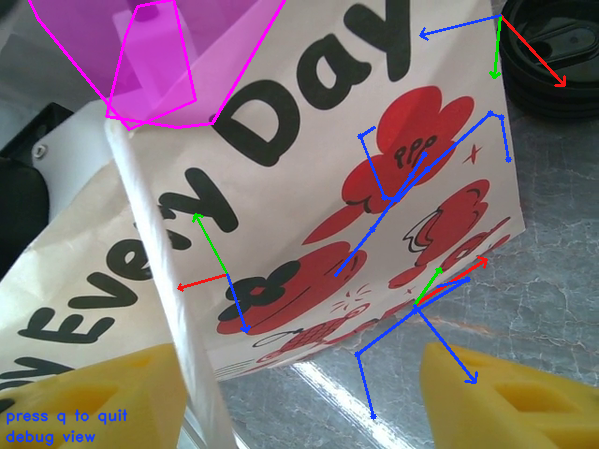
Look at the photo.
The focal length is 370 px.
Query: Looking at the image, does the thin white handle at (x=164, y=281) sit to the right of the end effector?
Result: No
